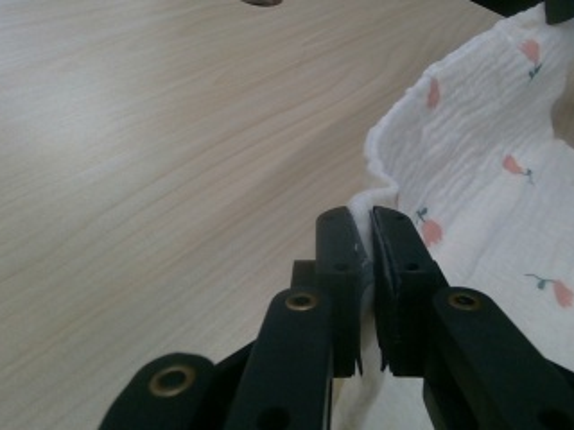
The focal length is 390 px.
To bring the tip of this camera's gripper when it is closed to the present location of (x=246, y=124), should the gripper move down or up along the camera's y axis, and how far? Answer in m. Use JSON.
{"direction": "up", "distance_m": 0.067}

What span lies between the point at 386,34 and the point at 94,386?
0.37 metres

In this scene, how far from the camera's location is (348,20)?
381mm

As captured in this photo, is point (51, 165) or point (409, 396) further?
point (51, 165)

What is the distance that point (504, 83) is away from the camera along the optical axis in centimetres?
22.9

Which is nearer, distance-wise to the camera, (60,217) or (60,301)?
(60,301)

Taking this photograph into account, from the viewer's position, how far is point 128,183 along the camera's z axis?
0.708ft

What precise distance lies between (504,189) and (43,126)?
28.5cm

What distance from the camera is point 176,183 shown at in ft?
0.72

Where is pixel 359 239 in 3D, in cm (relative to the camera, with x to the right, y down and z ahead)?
(1.7, 0.6, 9.2)

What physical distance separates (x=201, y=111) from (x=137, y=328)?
14.9cm

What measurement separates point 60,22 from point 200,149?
0.17 metres

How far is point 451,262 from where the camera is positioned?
204 mm

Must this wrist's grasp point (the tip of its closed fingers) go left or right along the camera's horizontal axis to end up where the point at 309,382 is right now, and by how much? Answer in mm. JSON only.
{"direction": "left", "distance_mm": 17}

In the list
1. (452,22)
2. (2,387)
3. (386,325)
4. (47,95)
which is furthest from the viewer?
(452,22)

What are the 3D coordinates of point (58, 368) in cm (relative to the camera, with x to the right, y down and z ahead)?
(-8.6, 5.8, 15.5)

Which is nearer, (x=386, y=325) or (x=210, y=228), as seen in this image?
(x=386, y=325)

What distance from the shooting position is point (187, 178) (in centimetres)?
22.3

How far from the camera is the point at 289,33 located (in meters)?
0.35

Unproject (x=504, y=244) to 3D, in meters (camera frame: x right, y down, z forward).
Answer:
(0.128, 0.017, 0.217)

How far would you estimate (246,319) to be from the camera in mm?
174

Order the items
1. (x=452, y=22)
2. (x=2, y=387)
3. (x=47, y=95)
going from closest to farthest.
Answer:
(x=2, y=387) → (x=47, y=95) → (x=452, y=22)

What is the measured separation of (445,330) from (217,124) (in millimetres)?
219

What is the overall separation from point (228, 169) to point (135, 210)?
0.06m

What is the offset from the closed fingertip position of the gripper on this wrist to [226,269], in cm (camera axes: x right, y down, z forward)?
(-4.8, 1.9, 7.7)

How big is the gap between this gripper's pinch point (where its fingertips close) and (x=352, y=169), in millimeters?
139

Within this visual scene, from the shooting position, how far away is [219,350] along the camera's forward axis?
16.4cm
